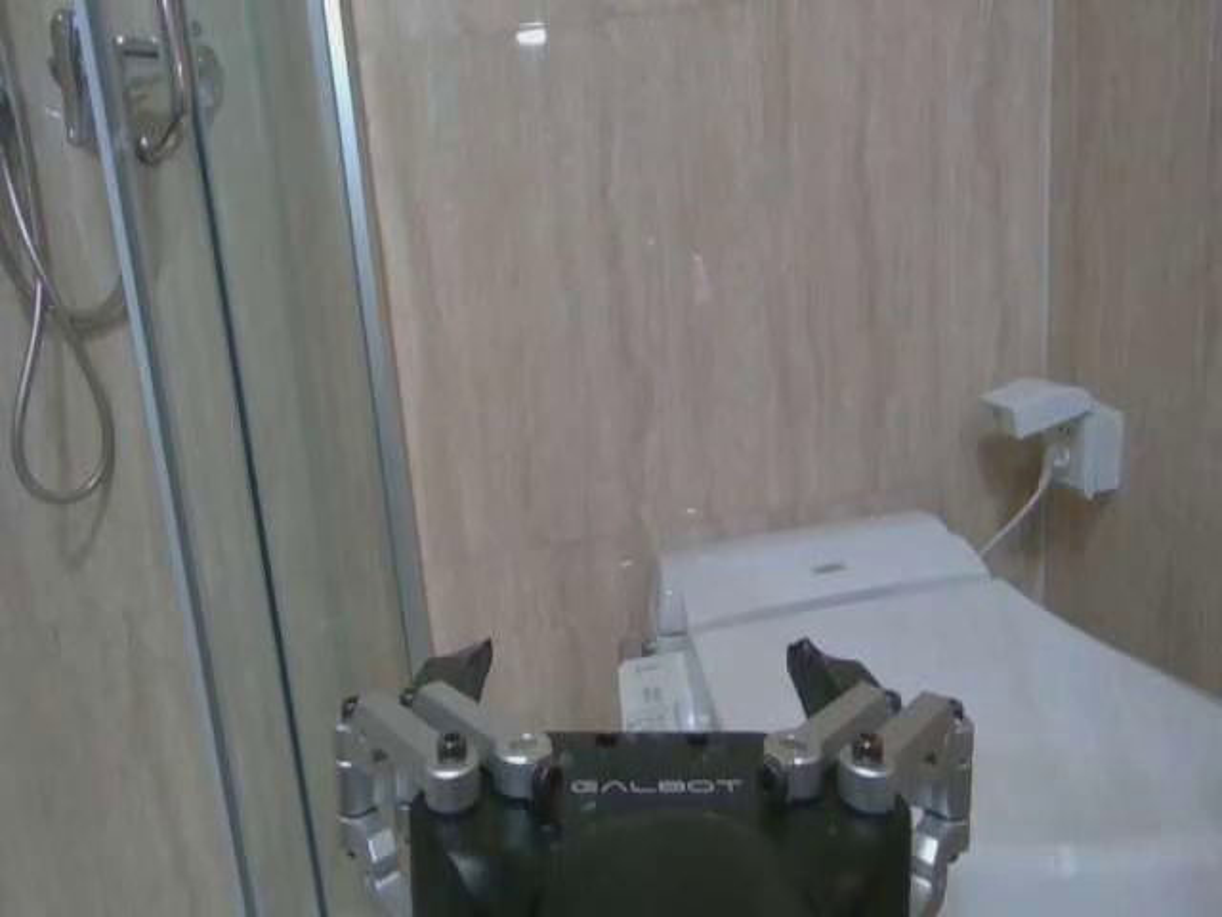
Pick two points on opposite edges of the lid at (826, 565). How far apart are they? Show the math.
Real size ~ 41.1 cm
Edges: (656, 596), (964, 541)
Size in the image = sqrt((964 - 656)**2 + (596 - 541)**2) = 313 px
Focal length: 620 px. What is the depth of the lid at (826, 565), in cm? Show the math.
Distance = focal length * real size / size in the image = 620 * 41.1 / 313 = 81.4 cm
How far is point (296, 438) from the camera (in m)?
0.800
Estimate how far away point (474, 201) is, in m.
0.942
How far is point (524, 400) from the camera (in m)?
0.983
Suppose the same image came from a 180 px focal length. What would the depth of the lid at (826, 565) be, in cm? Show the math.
Distance = focal length * real size / size in the image = 180 * 41.1 / 313 = 23.6 cm
